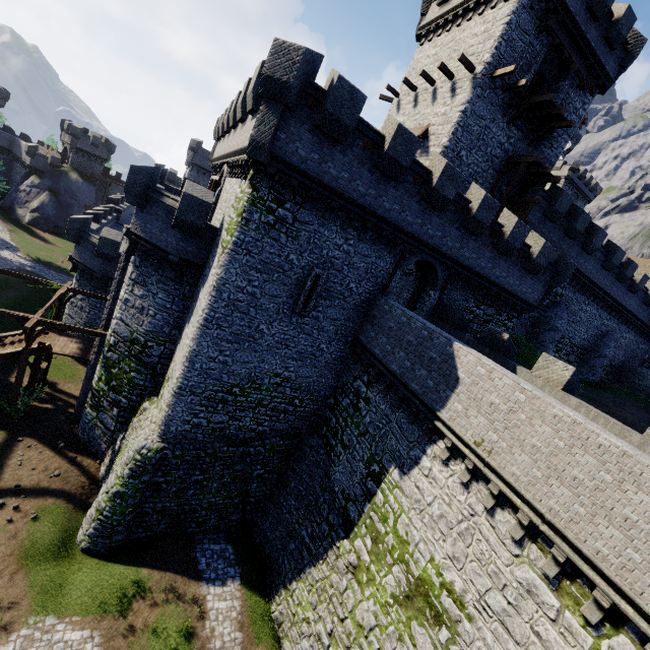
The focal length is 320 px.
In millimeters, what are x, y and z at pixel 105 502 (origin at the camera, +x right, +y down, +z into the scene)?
(-10238, 8252, 15133)

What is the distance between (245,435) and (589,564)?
1459cm

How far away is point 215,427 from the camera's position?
1677 centimetres

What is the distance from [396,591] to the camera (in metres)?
11.9

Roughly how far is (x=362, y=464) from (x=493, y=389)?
746 cm

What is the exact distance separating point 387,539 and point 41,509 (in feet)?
54.7

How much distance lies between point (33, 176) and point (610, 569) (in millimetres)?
78444

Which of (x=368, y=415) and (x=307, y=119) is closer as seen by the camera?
(x=307, y=119)

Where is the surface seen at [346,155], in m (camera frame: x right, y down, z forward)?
(0.90, -6.93, 13.33)

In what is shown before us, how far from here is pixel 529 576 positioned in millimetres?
8758

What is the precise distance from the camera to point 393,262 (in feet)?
55.2

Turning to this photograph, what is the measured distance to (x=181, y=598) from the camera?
14.6 meters

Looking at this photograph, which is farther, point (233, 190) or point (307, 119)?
point (233, 190)

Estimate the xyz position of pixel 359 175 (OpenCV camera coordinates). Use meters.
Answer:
(1.45, -6.38, 13.84)

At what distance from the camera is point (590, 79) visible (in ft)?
70.6

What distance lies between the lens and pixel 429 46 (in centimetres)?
2497

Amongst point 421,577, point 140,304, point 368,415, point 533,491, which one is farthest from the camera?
point 140,304

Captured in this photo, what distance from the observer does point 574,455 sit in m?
8.26

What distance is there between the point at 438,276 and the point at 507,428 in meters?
10.3

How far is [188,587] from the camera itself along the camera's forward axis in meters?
15.1

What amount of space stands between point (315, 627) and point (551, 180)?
2892cm

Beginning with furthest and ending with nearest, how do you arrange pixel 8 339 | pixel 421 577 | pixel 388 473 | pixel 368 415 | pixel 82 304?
pixel 82 304 > pixel 8 339 > pixel 368 415 > pixel 388 473 > pixel 421 577
